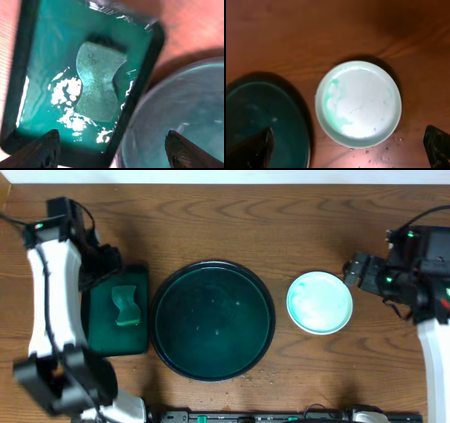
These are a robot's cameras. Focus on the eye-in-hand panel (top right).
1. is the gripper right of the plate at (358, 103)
no
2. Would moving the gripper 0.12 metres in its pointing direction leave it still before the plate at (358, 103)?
yes
